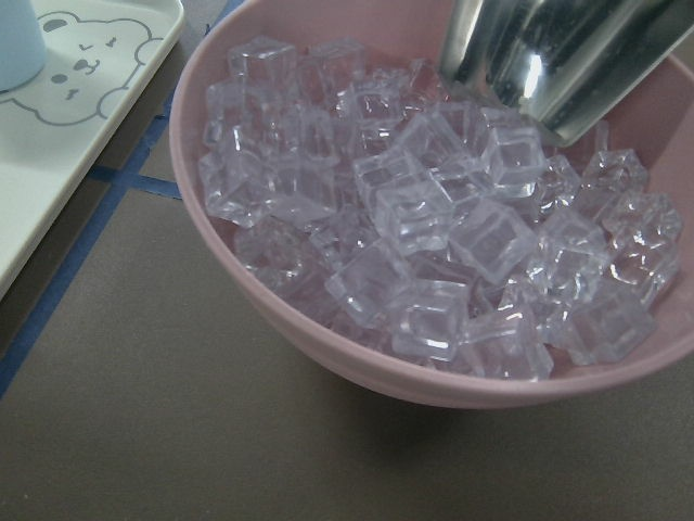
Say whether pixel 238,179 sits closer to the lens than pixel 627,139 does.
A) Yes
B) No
A) Yes
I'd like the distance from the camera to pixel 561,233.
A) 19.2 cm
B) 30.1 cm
A) 19.2 cm
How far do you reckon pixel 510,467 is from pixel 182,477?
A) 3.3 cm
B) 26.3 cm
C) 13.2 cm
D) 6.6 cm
C) 13.2 cm
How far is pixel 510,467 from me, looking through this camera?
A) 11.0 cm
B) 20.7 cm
B) 20.7 cm
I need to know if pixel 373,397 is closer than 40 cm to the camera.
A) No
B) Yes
B) Yes
